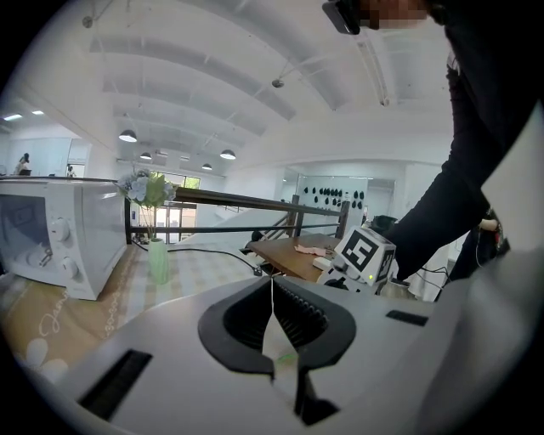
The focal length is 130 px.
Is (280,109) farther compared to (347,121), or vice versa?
(280,109)

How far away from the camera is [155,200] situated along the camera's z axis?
246 mm

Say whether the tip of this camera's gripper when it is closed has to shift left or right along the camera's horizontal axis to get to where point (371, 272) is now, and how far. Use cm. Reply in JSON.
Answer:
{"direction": "right", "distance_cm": 13.9}

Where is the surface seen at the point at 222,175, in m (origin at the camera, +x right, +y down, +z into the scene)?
(-2.369, -1.942, 5.914)

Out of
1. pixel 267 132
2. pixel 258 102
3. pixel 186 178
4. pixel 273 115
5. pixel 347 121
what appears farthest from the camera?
pixel 186 178

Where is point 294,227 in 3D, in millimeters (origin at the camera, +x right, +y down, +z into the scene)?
(246, 126, 1322)

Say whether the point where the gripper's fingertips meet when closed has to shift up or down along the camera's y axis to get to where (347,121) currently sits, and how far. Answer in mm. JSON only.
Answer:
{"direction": "up", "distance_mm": 2173}

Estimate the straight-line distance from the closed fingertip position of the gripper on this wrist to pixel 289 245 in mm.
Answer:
812

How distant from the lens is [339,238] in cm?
241.4

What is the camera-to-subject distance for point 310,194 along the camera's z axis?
15.961 feet

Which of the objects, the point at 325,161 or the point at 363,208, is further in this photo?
the point at 363,208

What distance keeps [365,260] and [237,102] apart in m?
4.175

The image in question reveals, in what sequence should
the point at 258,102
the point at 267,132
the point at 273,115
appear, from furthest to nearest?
the point at 267,132, the point at 273,115, the point at 258,102

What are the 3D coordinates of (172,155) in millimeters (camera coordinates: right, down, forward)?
(-4193, -2524, 4396)

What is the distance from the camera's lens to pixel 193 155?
16.209ft

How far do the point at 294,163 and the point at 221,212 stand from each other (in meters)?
3.953

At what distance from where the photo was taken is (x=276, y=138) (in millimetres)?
3782

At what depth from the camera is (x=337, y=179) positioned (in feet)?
13.546

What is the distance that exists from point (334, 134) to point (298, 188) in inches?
104.85

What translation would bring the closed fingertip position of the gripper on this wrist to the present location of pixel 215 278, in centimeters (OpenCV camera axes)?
(-18.3, 14.7, 25.6)

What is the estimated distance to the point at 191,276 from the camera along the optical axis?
0.342m

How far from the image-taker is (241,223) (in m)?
2.635

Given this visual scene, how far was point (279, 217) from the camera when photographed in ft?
10.932

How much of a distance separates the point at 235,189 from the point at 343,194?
4.413 m

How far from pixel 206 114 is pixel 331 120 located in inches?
138.60

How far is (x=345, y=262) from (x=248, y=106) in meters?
4.185

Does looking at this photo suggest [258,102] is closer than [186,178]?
Yes
